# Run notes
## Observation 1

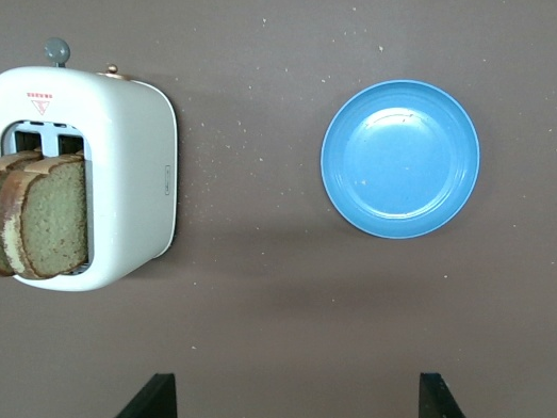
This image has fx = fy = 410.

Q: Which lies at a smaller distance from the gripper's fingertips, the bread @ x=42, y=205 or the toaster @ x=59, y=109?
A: the bread
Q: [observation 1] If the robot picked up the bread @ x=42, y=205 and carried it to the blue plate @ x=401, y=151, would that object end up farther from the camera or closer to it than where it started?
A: farther
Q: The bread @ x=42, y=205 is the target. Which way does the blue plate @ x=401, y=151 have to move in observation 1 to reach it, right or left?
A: left
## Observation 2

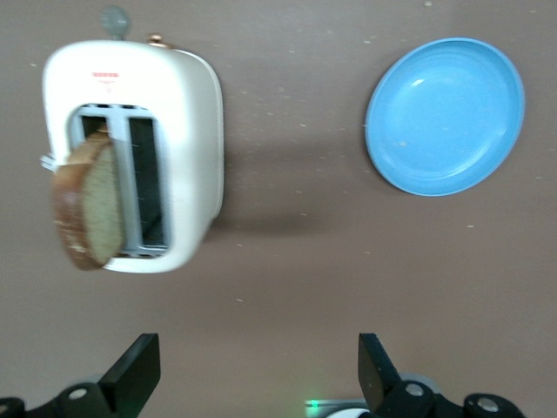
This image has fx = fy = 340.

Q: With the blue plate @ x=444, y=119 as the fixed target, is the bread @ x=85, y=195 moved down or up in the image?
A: up
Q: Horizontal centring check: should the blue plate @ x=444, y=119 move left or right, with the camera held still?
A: left
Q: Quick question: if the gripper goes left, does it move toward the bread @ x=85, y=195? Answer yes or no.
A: yes
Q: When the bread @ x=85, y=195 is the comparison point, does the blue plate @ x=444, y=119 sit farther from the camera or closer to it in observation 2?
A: farther
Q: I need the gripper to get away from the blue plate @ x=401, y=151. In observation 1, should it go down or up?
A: down
